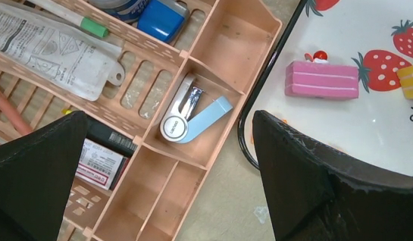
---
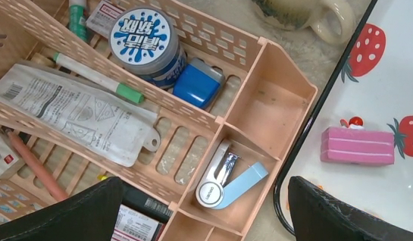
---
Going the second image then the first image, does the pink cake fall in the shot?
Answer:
no
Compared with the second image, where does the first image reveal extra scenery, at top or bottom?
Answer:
bottom
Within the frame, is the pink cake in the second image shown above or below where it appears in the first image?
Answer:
below
